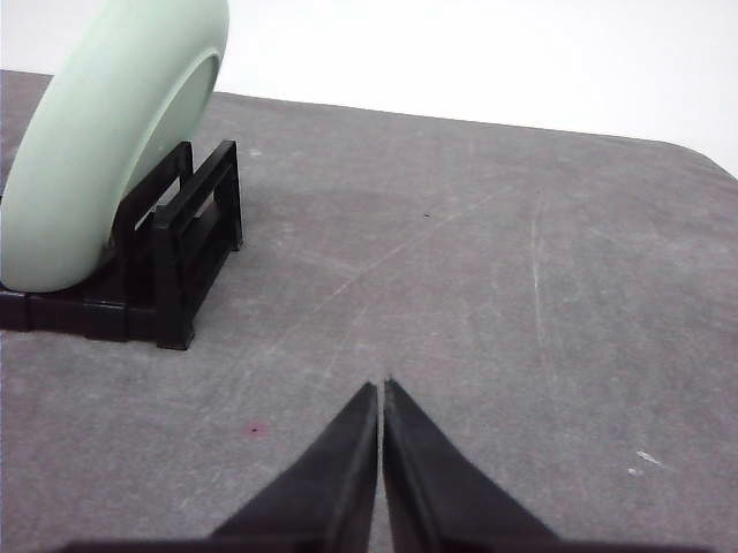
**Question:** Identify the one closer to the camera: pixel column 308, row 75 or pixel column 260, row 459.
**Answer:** Pixel column 260, row 459.

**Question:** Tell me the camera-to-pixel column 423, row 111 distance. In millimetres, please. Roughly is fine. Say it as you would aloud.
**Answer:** Six hundred eighty-three millimetres.

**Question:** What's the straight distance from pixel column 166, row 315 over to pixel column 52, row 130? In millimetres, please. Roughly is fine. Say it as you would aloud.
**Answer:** One hundred thirteen millimetres.

